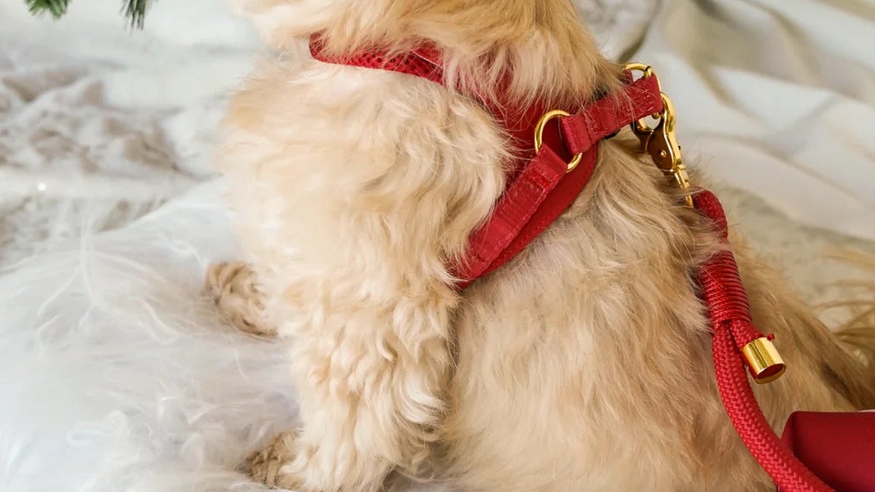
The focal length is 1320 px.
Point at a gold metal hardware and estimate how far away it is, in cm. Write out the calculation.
Position in the image: (662, 138)
Opposite edges: (636, 63), (690, 203)
Size in the image = √((690 - 636)² + (203 - 63)²) = 150 px
Real size ≈ 5.7 cm
Depth = focal length × real size / size in the image = 1320 × 5.7 / 150 = 50.2 cm
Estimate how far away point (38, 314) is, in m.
0.55
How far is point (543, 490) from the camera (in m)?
0.48
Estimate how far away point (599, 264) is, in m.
0.46
